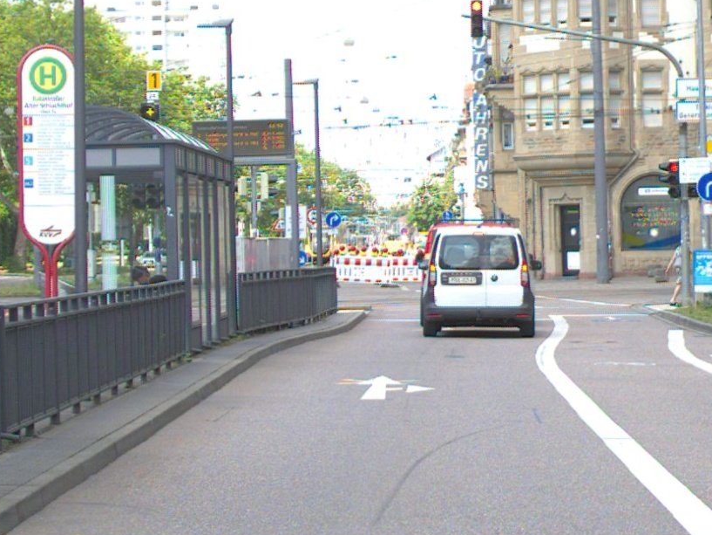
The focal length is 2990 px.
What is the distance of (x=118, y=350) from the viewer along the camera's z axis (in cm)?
2512

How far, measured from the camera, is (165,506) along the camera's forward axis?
1710cm

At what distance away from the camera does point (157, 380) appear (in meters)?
28.4

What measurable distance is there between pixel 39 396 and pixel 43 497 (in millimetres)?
3881

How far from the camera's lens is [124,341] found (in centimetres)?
2550

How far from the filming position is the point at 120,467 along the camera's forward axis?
19.7m

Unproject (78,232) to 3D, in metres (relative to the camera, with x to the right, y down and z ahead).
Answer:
(-2.48, -0.31, 26.79)

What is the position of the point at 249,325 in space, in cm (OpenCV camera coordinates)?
(-144, 77, 4061)

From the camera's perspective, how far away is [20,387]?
64.4 feet

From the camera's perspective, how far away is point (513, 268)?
4800 centimetres

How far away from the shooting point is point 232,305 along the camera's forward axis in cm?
3769

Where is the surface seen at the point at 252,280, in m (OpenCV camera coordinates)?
(-1.44, 0.18, 41.52)

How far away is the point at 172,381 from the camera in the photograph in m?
29.3
